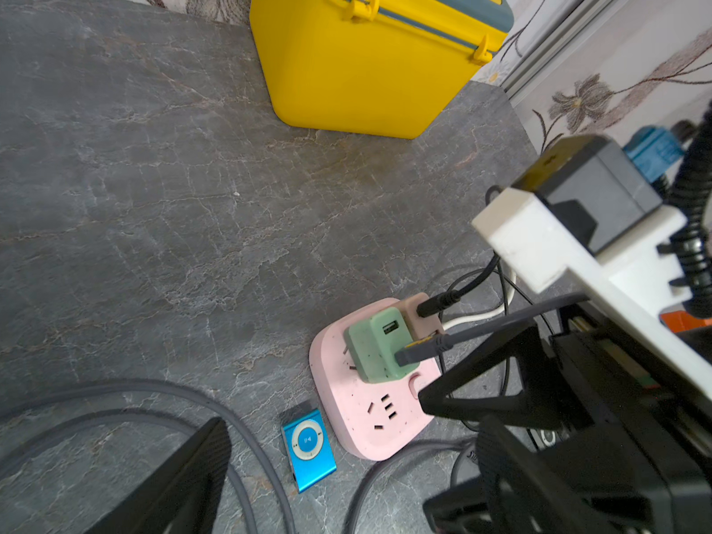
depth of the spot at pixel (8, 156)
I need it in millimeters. 188 mm
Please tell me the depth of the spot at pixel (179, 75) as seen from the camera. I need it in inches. 10.6 in
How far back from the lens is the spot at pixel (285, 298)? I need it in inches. 9.7 in
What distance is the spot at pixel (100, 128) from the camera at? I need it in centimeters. 22.1 cm
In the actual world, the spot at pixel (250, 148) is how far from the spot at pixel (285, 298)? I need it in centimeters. 14.0 cm
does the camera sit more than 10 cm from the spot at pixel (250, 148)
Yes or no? Yes
